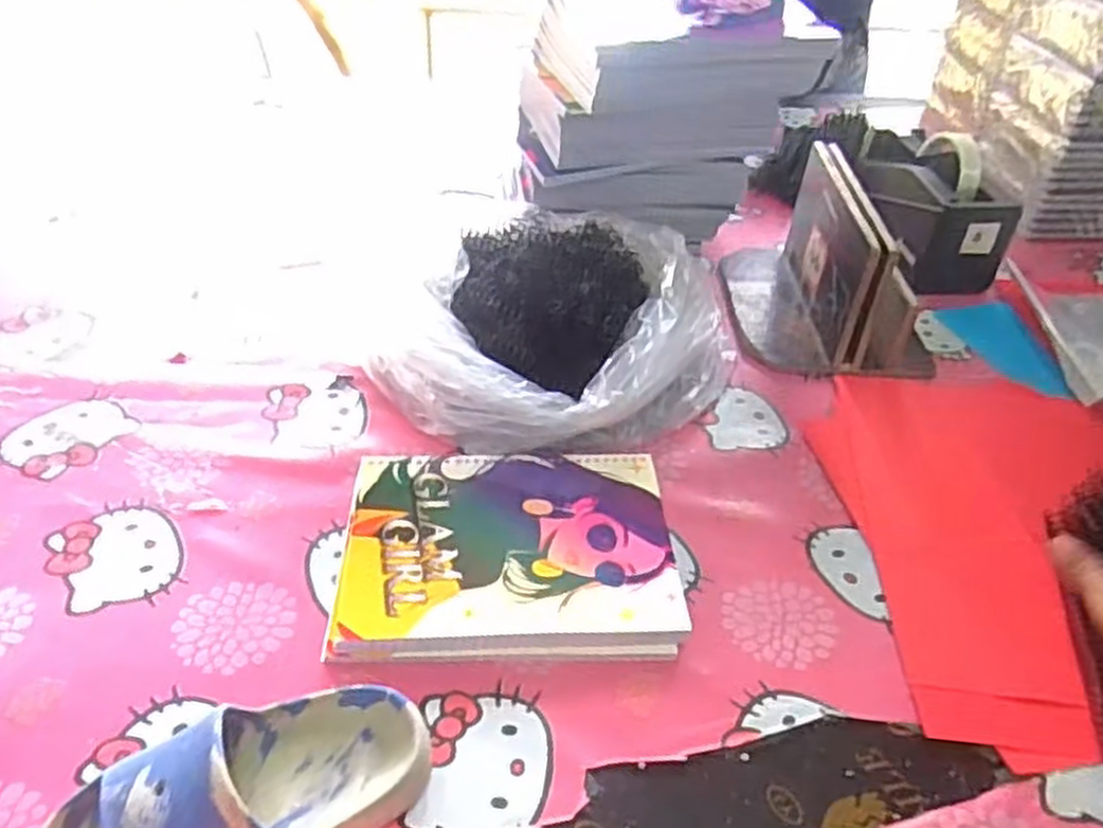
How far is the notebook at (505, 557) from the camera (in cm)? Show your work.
Endpoints: (328, 618), (690, 614)
Physical size ≈ 22.4 cm
Apparent size = √((690 − 328)² + (618 − 614)²) = 362 px
Focal length ≈ 840 px
Distance from the camera = focal length × physical size ÷ apparent size = 840 × 22.4 ÷ 362 = 52.0 cm
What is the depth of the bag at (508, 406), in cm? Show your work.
Endpoints: (363, 352), (736, 352)
Physical size ≈ 28.5 cm
Apparent size = 736 − 363 = 373 px
Distance from the camera = focal length × physical size ÷ apparent size = 840 × 28.5 ÷ 373 = 64.2 cm
